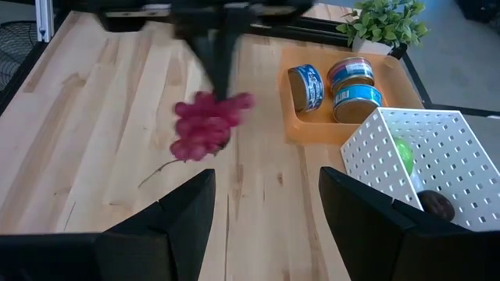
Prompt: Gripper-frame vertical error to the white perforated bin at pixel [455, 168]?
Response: You'd move 12.2 centimetres down.

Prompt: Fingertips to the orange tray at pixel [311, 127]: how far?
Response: That's about 31.3 centimetres.

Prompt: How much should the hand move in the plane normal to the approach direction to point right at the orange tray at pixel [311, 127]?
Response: Go 8.8 centimetres right and 7.1 centimetres down.

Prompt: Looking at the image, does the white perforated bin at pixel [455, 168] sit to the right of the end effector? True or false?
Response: true

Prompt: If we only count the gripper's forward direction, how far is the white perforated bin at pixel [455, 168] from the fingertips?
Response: 24.6 centimetres ahead.

